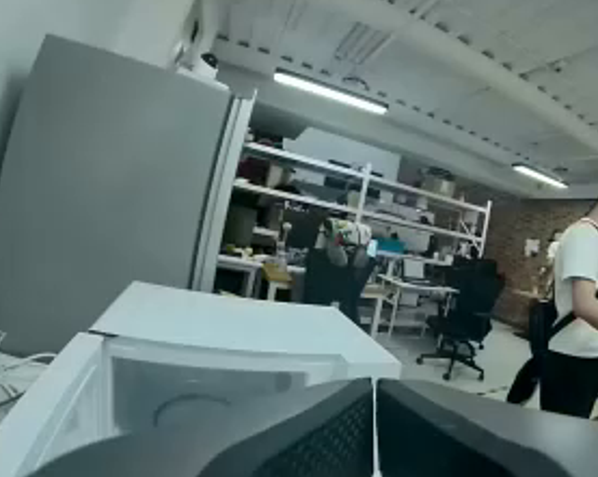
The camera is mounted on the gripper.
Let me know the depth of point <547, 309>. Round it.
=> Close to 1.09 m.
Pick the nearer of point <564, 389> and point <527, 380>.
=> Going with point <564, 389>.
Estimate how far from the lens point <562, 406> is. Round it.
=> Point <562, 406> sits about 1.02 m away.
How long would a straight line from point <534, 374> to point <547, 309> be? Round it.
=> Looks like 0.32 m.
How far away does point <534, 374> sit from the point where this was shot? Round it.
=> Estimated at 1.15 m.
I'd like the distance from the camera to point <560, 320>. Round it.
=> Roughly 1.02 m.
